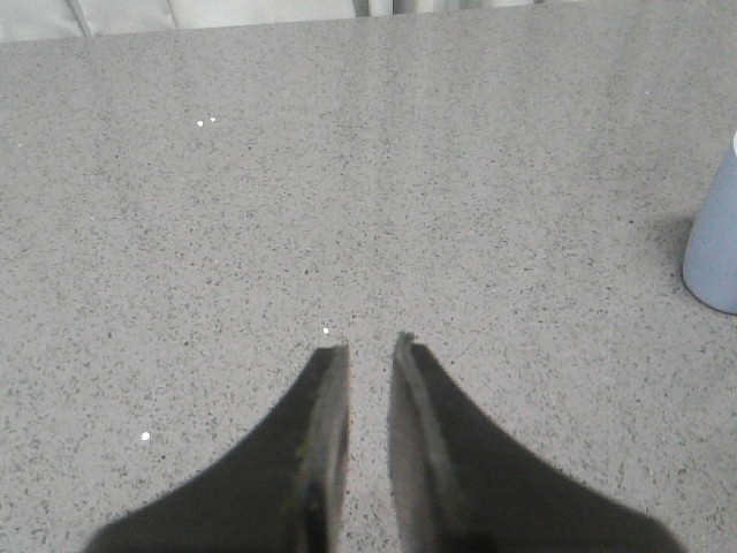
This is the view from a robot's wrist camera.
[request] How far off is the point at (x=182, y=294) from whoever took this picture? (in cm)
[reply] roughly 36.9 cm
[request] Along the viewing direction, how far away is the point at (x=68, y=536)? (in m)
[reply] roughly 0.271 m
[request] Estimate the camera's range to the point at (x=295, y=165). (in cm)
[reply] roughly 46.0 cm
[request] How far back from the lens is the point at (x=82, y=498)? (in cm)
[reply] roughly 28.3 cm
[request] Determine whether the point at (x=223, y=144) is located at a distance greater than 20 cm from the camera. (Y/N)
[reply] Y
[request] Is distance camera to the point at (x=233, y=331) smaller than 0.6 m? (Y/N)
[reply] Y
